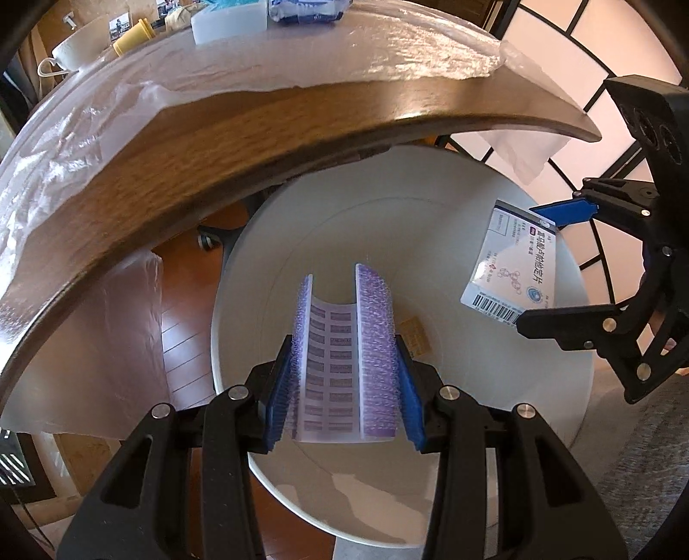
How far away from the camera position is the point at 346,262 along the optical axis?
16.2 centimetres

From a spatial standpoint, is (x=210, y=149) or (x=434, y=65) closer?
(x=210, y=149)

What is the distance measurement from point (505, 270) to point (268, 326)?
136 millimetres

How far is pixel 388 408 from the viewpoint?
80 millimetres

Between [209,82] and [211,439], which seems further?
[209,82]

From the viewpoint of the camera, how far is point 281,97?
3.03 inches

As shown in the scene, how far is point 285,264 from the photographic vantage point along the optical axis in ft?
0.483

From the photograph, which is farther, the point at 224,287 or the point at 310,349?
the point at 224,287

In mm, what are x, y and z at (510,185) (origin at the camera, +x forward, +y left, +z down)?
(172, -137, -78)

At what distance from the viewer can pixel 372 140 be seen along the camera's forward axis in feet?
0.262

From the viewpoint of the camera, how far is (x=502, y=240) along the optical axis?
140 millimetres

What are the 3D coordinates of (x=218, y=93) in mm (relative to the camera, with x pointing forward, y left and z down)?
(76, 49, -75)

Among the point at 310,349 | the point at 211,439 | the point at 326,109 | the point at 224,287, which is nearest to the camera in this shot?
the point at 211,439

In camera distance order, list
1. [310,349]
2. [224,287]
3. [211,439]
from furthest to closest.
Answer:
[224,287] > [310,349] > [211,439]

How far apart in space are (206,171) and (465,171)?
0.576 feet

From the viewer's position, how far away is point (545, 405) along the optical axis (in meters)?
0.146

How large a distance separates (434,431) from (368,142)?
0.300ft

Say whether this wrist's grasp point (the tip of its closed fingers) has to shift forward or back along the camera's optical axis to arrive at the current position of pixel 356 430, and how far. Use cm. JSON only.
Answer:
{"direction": "back", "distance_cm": 5.2}

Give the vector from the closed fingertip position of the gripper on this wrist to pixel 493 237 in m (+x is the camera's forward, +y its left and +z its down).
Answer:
(0.012, -0.094, -0.063)

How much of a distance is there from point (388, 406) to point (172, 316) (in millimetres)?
1028

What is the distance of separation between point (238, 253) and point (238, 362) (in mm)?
57

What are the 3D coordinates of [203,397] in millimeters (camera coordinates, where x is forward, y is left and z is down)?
(790, 494, 409)

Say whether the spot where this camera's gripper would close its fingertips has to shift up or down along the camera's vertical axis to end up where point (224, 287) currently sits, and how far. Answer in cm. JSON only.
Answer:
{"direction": "up", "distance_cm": 3.2}

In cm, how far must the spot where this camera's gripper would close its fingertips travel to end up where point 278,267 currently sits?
5.8

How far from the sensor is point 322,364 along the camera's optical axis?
9.3 cm

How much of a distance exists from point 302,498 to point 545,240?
206 mm

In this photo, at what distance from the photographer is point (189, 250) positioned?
0.961 metres
